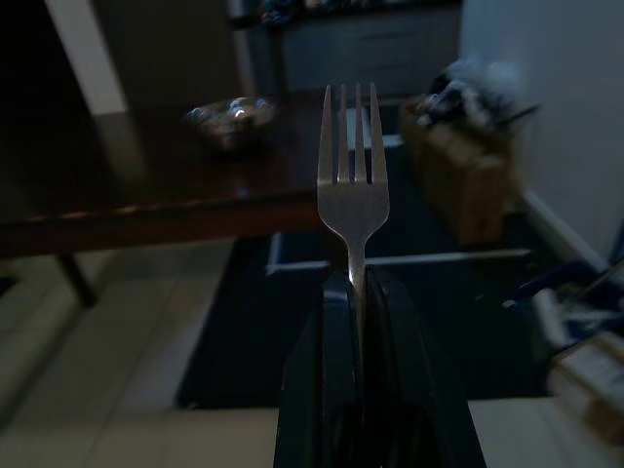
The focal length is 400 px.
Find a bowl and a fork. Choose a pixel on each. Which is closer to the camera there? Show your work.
Bowl: pixel (230, 126), depth ≈ 60.8 cm
Fork: pixel (354, 207), depth ≈ 12.2 cm
Depths: 12.2 < 60.8
Closer: fork
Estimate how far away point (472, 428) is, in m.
0.065
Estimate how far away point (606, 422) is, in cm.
79.5
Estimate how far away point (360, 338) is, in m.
0.088
